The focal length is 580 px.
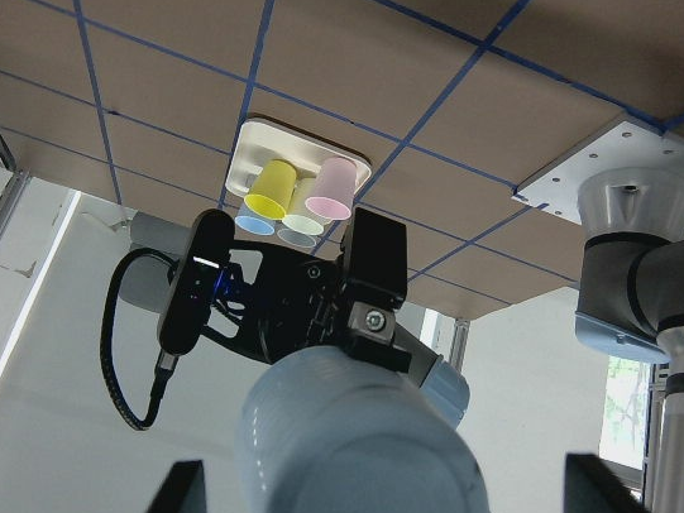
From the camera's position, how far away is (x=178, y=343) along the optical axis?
1.180ft

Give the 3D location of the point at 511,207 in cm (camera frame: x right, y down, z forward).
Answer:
(28.2, -8.1, 97.2)

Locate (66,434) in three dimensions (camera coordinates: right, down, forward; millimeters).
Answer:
(-1047, 675, 2220)

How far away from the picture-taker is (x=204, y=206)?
1.313 meters

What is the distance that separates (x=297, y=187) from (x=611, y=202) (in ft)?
1.669

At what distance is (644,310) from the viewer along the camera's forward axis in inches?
26.38

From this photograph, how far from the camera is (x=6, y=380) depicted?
7.266ft

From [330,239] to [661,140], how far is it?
0.744m

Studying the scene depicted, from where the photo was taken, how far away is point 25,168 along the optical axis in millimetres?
1368

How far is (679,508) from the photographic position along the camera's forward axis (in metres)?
0.546

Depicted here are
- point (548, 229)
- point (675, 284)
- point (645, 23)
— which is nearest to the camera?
point (645, 23)

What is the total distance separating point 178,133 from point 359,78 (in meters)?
0.405

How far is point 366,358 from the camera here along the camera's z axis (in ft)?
0.725

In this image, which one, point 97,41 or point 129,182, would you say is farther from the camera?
point 129,182

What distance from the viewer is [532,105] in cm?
72.1

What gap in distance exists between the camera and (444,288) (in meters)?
1.433

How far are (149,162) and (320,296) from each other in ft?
3.132

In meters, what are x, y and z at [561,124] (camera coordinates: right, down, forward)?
(0.279, -0.168, 0.740)

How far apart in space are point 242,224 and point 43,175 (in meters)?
0.576

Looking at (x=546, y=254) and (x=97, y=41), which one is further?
(x=546, y=254)

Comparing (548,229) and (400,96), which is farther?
(548,229)

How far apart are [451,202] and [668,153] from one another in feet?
1.177

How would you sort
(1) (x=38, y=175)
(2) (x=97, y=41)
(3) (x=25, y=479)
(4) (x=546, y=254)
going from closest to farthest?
(2) (x=97, y=41)
(4) (x=546, y=254)
(1) (x=38, y=175)
(3) (x=25, y=479)
